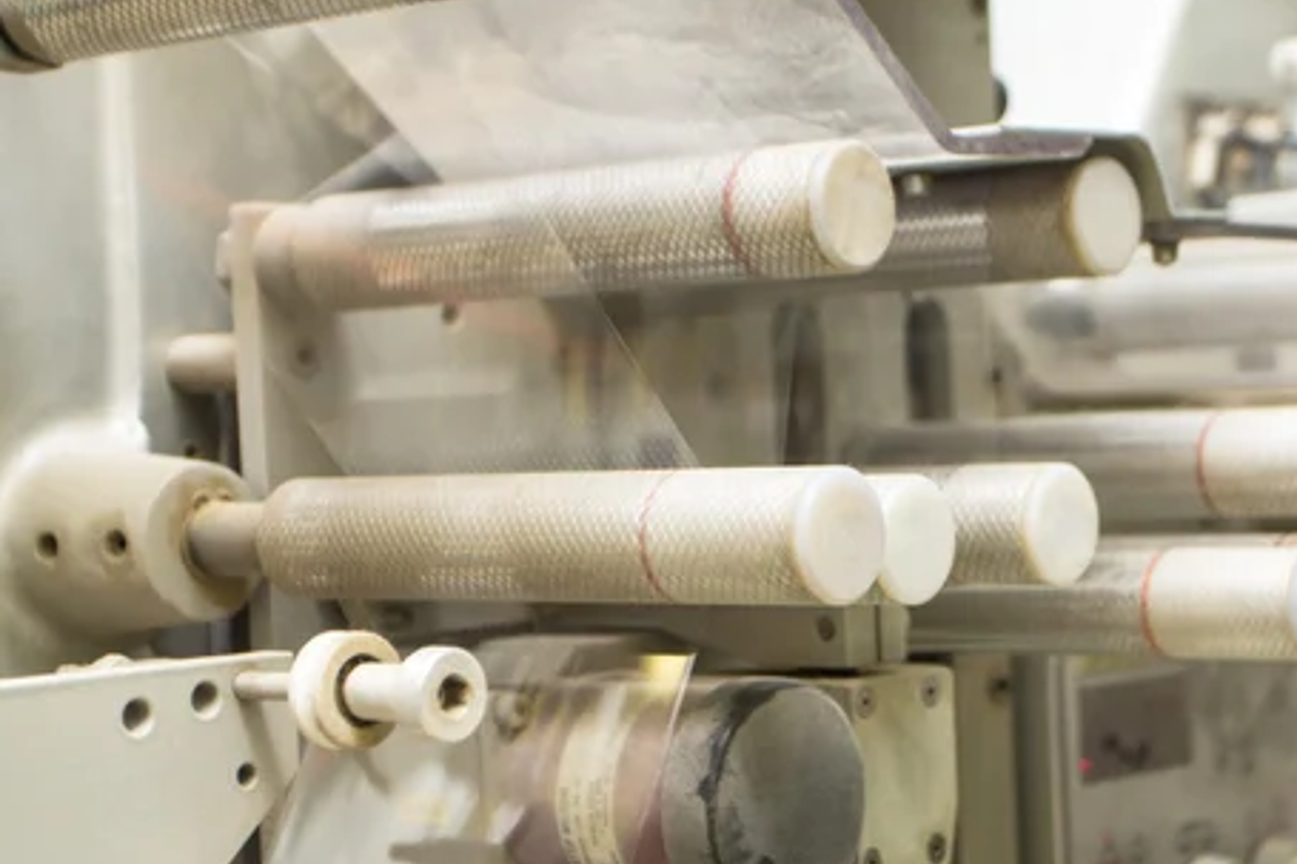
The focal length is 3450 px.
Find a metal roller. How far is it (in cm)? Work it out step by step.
Position in the image: (560, 537)
Opposite edges: (189, 537), (885, 537)
Size in pixels = 885 - 189 = 696 px
Physical size ~ 26.9 cm
Distance = focal length * physical size / size in pixels = 3450 * 26.9 / 696 = 133.3 cm
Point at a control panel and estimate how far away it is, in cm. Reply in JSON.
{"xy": [1158, 836], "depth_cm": 173.5}
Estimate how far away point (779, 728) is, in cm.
138.6
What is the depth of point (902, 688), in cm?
151.4
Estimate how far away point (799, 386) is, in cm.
154.2
